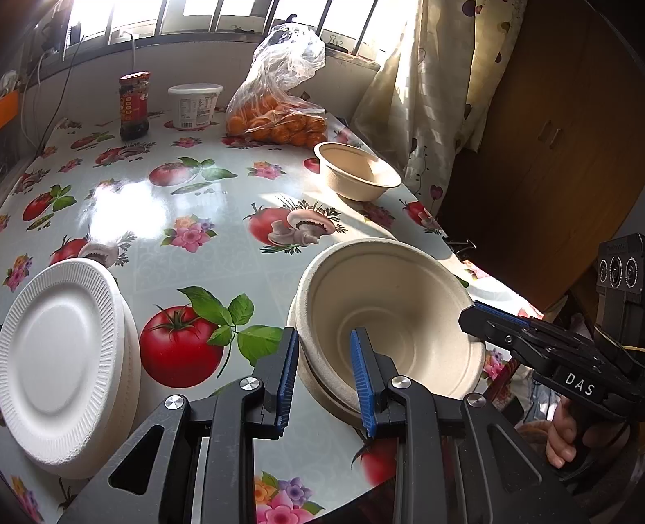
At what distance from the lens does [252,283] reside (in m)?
0.216

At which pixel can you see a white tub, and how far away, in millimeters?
(195, 105), 373 millimeters

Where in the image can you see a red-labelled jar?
[135,105]

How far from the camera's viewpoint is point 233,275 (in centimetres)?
21.6

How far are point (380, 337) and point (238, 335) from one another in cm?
11.0

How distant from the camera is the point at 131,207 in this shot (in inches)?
9.13

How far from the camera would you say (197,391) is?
0.141 metres

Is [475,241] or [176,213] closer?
[176,213]

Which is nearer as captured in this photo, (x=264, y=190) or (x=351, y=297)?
(x=351, y=297)

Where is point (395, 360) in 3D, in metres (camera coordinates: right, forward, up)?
(0.056, 0.175, -0.074)

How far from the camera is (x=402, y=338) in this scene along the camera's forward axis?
187 mm

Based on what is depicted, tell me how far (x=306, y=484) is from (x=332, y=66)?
2.778 ft

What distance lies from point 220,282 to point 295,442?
0.143 meters

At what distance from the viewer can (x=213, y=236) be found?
0.240 meters

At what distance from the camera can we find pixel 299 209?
30.8 cm

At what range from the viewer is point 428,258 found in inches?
7.21

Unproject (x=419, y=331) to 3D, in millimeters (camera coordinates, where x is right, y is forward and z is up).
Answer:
(77, 184, -55)

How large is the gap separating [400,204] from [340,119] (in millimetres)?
290

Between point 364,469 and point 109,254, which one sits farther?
point 109,254
